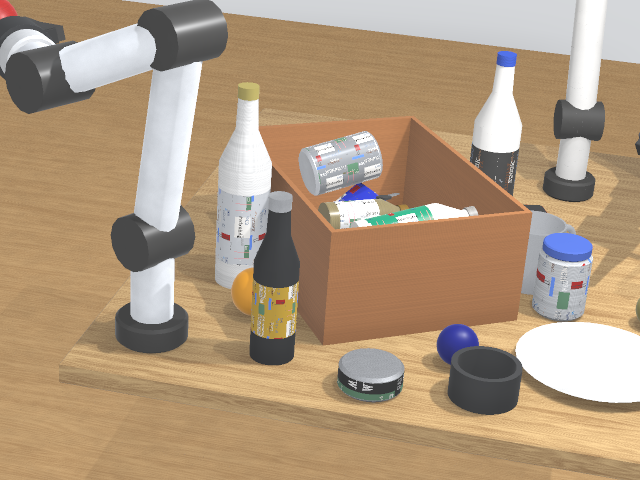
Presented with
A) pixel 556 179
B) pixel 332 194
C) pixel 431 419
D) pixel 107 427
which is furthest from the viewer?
pixel 107 427

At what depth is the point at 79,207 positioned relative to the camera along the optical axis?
14.412ft

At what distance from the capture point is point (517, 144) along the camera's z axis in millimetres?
2128

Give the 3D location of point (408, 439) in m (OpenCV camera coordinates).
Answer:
(0.110, 0.249, 1.668)

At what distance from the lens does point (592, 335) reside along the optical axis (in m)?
1.88

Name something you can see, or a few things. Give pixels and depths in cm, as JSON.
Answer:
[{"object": "bottle", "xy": [242, 191], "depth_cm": 189.0}, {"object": "ball", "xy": [455, 340], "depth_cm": 176.3}]

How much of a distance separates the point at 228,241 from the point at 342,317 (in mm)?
223

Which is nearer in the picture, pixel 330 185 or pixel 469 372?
pixel 469 372

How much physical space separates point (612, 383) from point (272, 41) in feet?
15.29

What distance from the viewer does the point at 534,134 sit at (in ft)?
17.47

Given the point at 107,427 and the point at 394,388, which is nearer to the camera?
the point at 394,388

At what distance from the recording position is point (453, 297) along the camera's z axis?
6.128ft

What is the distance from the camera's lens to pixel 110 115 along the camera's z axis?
5.21 m

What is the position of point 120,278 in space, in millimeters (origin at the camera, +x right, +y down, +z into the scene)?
(-589, 114, 3948)

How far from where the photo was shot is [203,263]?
2028 mm

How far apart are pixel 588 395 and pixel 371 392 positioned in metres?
0.28

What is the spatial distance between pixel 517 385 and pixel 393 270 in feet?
0.78

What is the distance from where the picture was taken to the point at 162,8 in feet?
5.14
